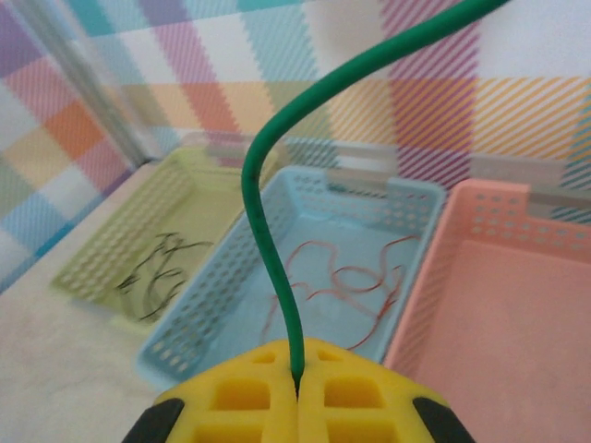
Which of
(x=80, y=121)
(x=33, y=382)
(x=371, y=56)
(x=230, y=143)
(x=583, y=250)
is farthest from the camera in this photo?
(x=80, y=121)

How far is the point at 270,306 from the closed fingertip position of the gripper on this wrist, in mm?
345

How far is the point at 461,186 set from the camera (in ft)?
1.197

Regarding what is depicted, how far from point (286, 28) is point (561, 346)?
421mm

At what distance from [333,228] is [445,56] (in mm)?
236

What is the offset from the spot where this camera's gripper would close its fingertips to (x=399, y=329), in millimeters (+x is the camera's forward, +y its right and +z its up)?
(190, 83, -49)

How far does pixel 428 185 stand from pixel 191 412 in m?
0.365

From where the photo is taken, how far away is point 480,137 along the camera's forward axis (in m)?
0.387

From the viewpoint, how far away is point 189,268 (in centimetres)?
51.4

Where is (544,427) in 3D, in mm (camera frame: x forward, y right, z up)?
(279, 196, -159)

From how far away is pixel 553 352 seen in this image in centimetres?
31.1

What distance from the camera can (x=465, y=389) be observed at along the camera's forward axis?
1.022ft

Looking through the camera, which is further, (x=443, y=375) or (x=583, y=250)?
(x=583, y=250)

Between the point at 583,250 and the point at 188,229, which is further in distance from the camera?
the point at 188,229

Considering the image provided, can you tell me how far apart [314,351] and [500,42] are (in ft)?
1.144

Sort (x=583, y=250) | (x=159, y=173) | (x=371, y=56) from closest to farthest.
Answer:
(x=371, y=56)
(x=583, y=250)
(x=159, y=173)

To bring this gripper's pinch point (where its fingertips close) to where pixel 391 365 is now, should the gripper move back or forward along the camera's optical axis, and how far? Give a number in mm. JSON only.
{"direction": "forward", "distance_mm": 175}

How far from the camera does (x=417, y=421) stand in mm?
57

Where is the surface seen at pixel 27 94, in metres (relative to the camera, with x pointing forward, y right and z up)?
(0.642, -0.471, 0.229)

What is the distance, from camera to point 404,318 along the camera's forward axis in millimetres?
287

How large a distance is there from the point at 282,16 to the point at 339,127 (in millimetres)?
149

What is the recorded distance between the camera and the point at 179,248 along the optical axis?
1.805ft

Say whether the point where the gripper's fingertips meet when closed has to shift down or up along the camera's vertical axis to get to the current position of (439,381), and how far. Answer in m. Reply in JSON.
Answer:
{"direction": "down", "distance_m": 0.107}

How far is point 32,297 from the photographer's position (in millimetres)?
579

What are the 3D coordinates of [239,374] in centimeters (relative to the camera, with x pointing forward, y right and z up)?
(7.3, -1.0, -3.1)

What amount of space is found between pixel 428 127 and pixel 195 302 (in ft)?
1.063
